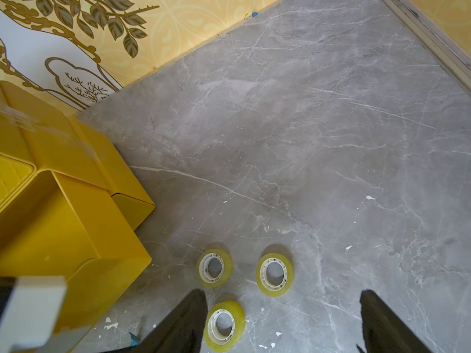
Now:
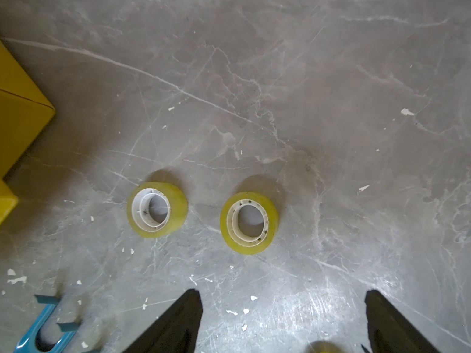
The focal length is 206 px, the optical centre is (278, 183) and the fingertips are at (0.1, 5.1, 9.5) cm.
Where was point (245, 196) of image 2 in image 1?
[271, 256]
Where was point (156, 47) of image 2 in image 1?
[217, 167]
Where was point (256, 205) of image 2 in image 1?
[278, 261]
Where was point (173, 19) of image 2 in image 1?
[228, 151]
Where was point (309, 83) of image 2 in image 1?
[308, 183]
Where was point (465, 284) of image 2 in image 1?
[429, 316]
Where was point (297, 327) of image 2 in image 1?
out of view
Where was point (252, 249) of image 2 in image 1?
[276, 293]
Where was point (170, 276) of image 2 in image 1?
[219, 318]
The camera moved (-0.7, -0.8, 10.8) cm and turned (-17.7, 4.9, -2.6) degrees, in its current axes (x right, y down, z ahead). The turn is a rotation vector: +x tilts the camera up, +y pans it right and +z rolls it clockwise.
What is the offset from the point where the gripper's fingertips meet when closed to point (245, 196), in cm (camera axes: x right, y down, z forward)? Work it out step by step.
In image 1: (271, 256)
Lens distortion: small
Corrected for the turn = (271, 256) rotated by (17.7, -4.9, 2.6) degrees = (252, 189)
Parallax in x = 252 − 245 = 7 px, too small to triangulate
Depth ≈ 16.6 cm
Right of the camera ≈ -2.6 cm
Down from the camera ≈ 0.9 cm
From the fingertips = (right, down, depth) − fingertips = (-2.6, 0.9, 16.6) − (0.1, 5.1, 9.5) = (-2.7, -4.2, 7.1) cm
Between the fingers? no
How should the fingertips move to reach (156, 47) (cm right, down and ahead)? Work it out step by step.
In image 1: (217, 167)
Lens distortion: small, but non-square pixels can throw off triangulation
Depth ≈ 19.9 cm
Right of the camera ≈ -11.9 cm
Down from the camera ≈ -12.3 cm
From the fingertips = (right, down, depth) − fingertips = (-11.9, -12.3, 19.9) − (0.1, 5.1, 9.5) = (-12.0, -17.4, 10.4) cm
Between the fingers? no
